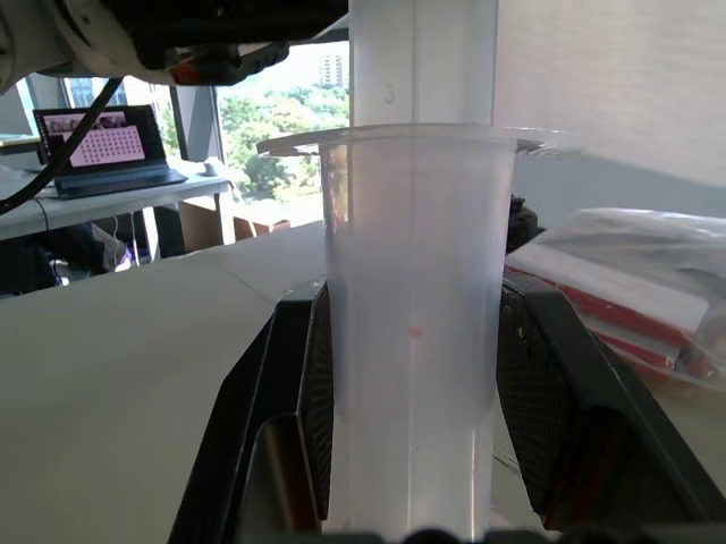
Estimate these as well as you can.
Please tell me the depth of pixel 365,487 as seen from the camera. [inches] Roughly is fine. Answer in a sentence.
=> Pixel 365,487 sits 4 inches from the camera.
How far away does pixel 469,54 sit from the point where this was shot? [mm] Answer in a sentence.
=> The camera is separated from pixel 469,54 by 78 millimeters.
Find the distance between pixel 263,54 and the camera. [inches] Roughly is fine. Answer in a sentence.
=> Relative to the camera, pixel 263,54 sits at a depth of 6 inches.
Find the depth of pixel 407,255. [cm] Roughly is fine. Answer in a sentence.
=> The estimated depth of pixel 407,255 from the camera is 8 centimeters.
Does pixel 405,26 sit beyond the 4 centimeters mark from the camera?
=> Yes
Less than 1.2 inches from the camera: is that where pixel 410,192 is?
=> No
